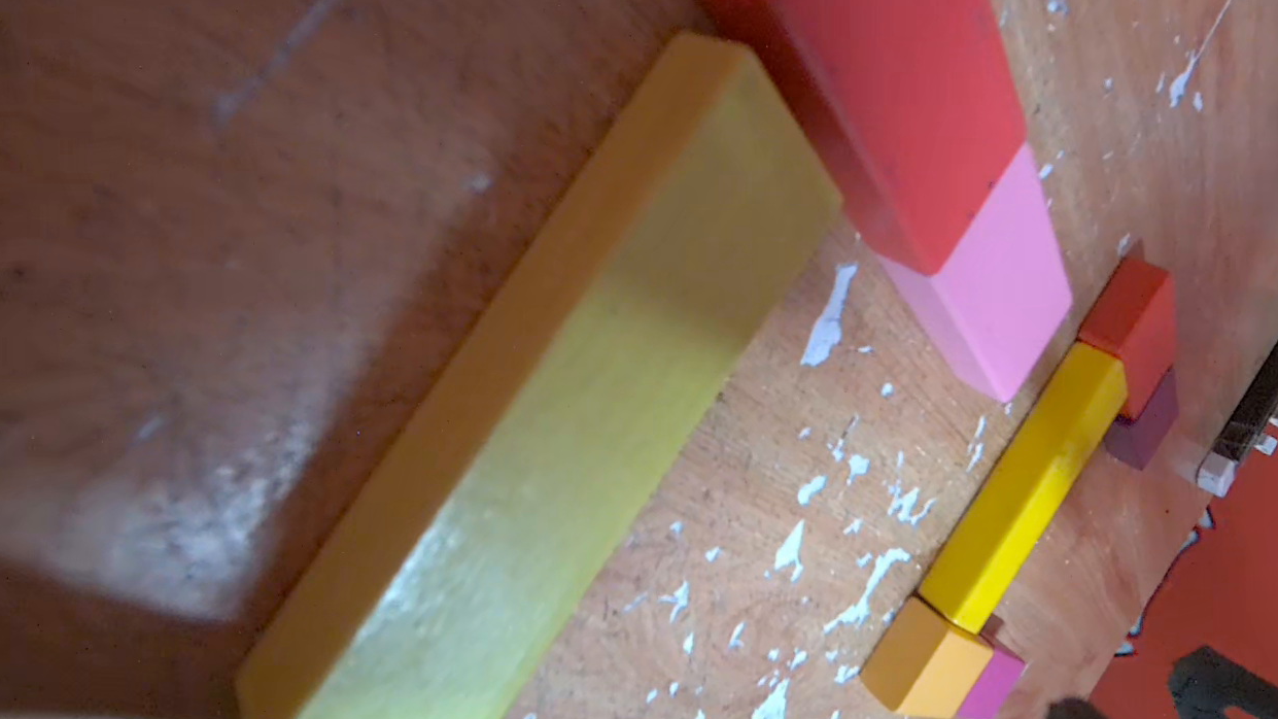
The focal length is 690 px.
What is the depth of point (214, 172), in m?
0.06
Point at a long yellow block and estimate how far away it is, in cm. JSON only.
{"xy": [414, 628], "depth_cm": 7.7}
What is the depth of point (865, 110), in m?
0.09
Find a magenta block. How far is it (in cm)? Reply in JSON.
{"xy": [991, 306], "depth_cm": 13.6}
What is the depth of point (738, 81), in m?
0.08
